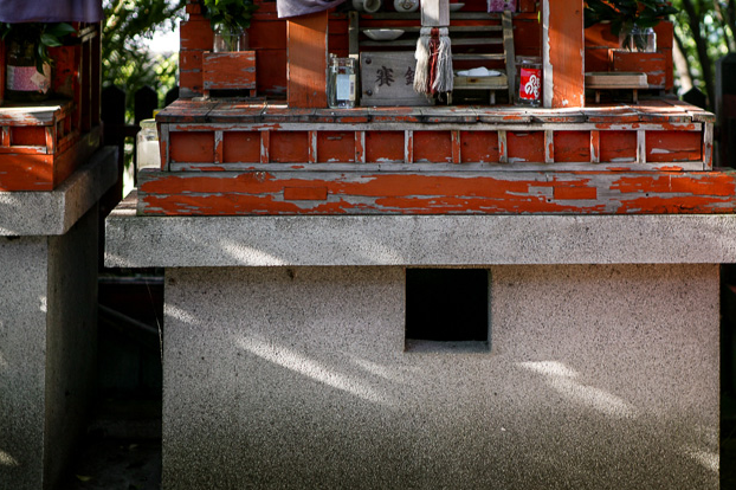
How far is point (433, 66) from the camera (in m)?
5.379
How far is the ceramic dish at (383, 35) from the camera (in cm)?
585.5
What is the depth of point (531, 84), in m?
5.492
